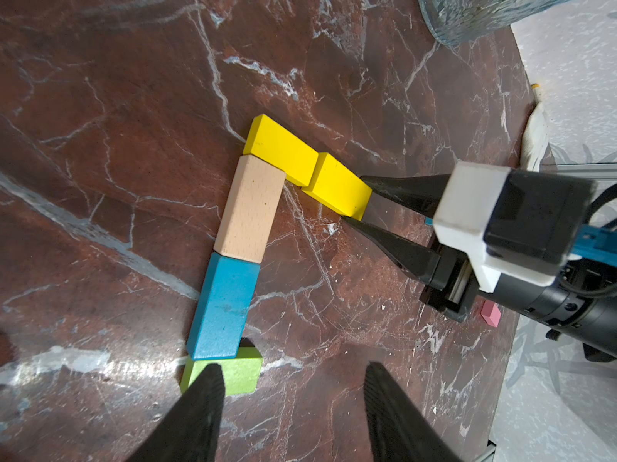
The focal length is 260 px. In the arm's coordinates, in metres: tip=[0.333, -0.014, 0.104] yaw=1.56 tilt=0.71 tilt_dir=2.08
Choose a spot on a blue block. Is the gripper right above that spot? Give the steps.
Blue block: pixel (223, 308)
Spot straight below the gripper: (218, 303)
Offset right in the picture ~ 0.004 m
Offset up in the picture ~ -0.004 m
Picture right, in the arm's axes = (cos(yaw), sin(yaw)) = (cos(1.56), sin(1.56)) = (0.011, 1.000)
Picture up, in the arm's axes = (-sin(yaw), cos(yaw)) = (-1.000, 0.011)
Move = offset right * picture right + offset up * picture up = 0.004 * (0.011, 1.000) + (-0.004) * (-1.000, 0.011) = (0.004, 0.004) m
Goal = tip + move = (0.333, -0.014) + (0.004, 0.004) = (0.337, -0.010) m
Distance to move = sqrt(0.004**2 + 0.004**2) = 0.006 m
Lined up (within 0.02 m)? 0.006 < 0.02, so yes
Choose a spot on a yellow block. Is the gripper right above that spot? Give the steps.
Yellow block: pixel (280, 150)
Spot straight below the gripper: (218, 303)
Offset right in the picture ~ 0.045 m
Offset up in the picture ~ 0.087 m
Picture right, in the arm's axes = (cos(yaw), sin(yaw)) = (cos(1.56), sin(1.56)) = (0.011, 1.000)
Picture up, in the arm's axes = (-sin(yaw), cos(yaw)) = (-1.000, 0.011)
Move = offset right * picture right + offset up * picture up = 0.045 * (0.011, 1.000) + 0.087 * (-1.000, 0.011) = (-0.087, 0.046) m
Goal = tip + move = (0.333, -0.014) + (-0.087, 0.046) = (0.246, 0.032) m
Distance to move = sqrt((-0.087)**2 + 0.046**2) = 0.098 m
Lined up (within 0.02 m)? 0.098 >= 0.02, so no
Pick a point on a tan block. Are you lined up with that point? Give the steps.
Tan block: pixel (250, 208)
Spot straight below the gripper: (218, 303)
Offset right in the picture ~ 0.021 m
Offset up in the picture ~ 0.053 m
Picture right, in the arm's axes = (cos(yaw), sin(yaw)) = (cos(1.56), sin(1.56)) = (0.011, 1.000)
Picture up, in the arm's axes = (-sin(yaw), cos(yaw)) = (-1.000, 0.011)
Move = offset right * picture right + offset up * picture up = 0.021 * (0.011, 1.000) + 0.053 * (-1.000, 0.011) = (-0.053, 0.022) m
Goal = tip + move = (0.333, -0.014) + (-0.053, 0.022) = (0.280, 0.008) m
Distance to move = sqrt((-0.053)**2 + 0.022**2) = 0.057 m
Lined up (within 0.02 m)? 0.057 >= 0.02, so no
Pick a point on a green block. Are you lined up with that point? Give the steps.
Green block: pixel (236, 370)
Spot straight below the gripper: (218, 303)
Offset right in the picture ~ 0.012 m
Offset up in the picture ~ -0.048 m
Picture right, in the arm's axes = (cos(yaw), sin(yaw)) = (cos(1.56), sin(1.56)) = (0.011, 1.000)
Picture up, in the arm's axes = (-sin(yaw), cos(yaw)) = (-1.000, 0.011)
Move = offset right * picture right + offset up * picture up = 0.012 * (0.011, 1.000) + (-0.048) * (-1.000, 0.011) = (0.048, 0.011) m
Goal = tip + move = (0.333, -0.014) + (0.048, 0.011) = (0.381, -0.003) m
Distance to move = sqrt(0.048**2 + 0.011**2) = 0.049 m
Lined up (within 0.02 m)? 0.049 >= 0.02, so no
